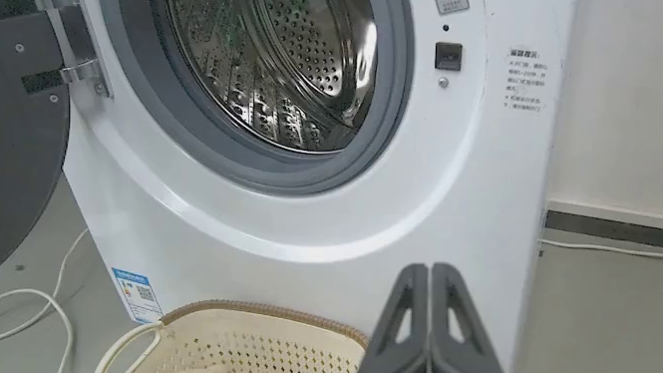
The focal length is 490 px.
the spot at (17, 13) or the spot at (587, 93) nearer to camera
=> the spot at (17, 13)
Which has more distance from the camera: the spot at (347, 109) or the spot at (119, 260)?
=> the spot at (119, 260)
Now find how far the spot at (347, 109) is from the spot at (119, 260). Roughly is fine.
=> 432 mm
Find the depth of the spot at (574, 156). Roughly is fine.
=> 891 mm
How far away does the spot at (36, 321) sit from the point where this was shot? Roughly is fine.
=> 910 mm
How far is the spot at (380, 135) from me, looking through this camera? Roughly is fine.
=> 478 mm
